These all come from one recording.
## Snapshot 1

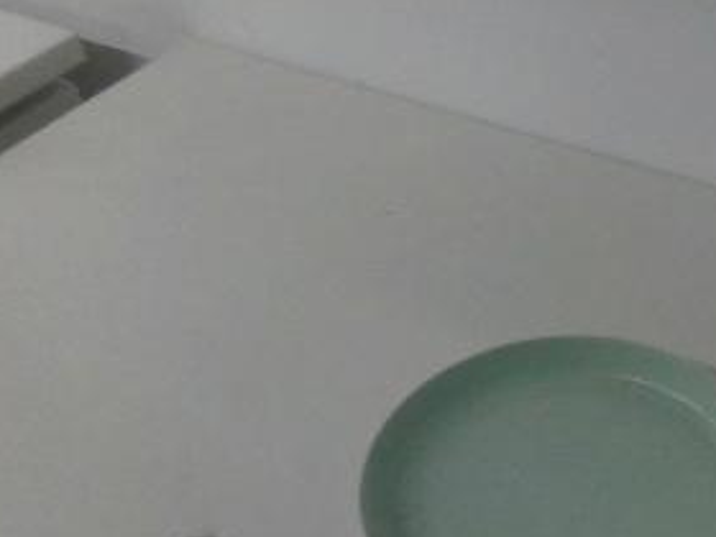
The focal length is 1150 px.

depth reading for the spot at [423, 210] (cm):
73.1
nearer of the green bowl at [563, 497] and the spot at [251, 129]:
green bowl at [563, 497]
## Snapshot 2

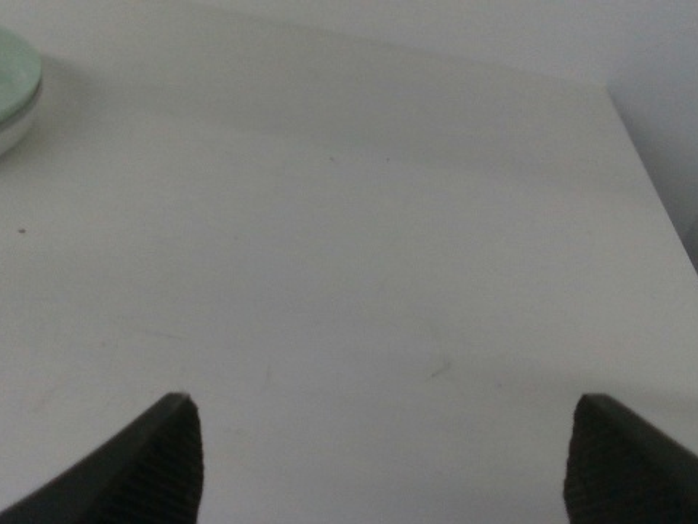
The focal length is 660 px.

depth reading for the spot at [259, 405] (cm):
26.9
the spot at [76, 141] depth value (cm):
40.2
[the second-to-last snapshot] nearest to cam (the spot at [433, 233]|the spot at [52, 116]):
spot at [433, 233]
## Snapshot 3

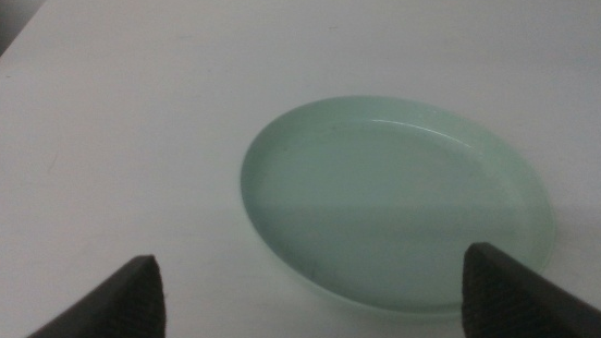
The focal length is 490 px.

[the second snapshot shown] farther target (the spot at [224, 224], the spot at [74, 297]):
spot at [224, 224]
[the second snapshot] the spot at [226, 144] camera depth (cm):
42.7
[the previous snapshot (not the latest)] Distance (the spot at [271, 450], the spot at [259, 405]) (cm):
2.2
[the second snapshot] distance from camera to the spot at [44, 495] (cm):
8.1
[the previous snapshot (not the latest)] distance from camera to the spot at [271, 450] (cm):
25.3
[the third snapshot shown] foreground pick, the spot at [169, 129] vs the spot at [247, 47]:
spot at [169, 129]
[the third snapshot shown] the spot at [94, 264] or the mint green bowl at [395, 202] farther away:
mint green bowl at [395, 202]
